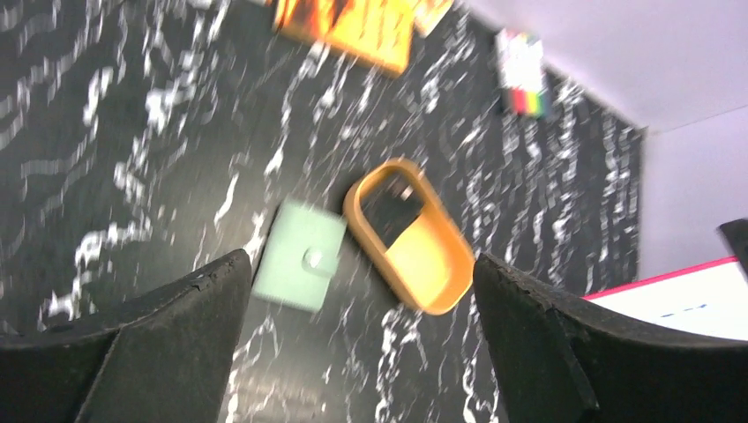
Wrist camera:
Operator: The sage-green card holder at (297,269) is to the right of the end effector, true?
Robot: no
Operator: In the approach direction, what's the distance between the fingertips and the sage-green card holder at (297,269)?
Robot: Around 134 mm to go.
